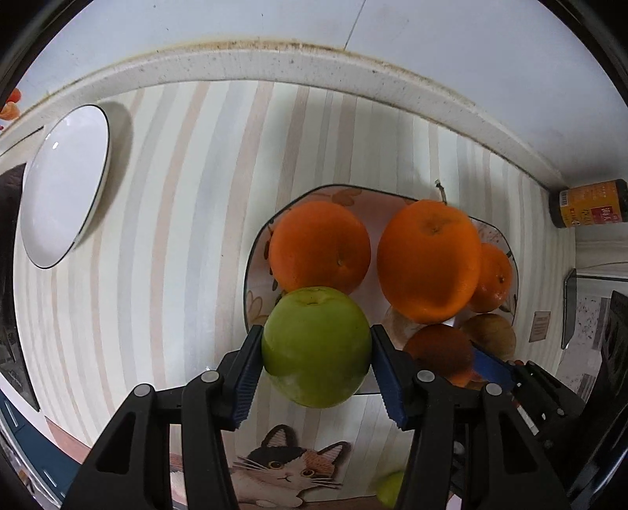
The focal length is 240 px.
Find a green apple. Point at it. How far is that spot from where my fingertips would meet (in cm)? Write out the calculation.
Where the fingertips would meet: pixel (315, 329), depth ≈ 13.1 cm
Green apple: pixel (317, 333), depth ≈ 9.4 cm
Ahead = object depth − fingertip depth = 9.4 − 13.1 = -3.7 cm
Right of the fingertips ≈ 0.1 cm
Down from the fingertips ≈ -0.8 cm
Total distance = √(ahead² + right² + down²) = √((-3.7)² + 0.1² + (-0.8)²) = 3.8 cm
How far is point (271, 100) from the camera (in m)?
0.178
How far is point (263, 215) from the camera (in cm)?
18.2
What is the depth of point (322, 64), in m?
0.153
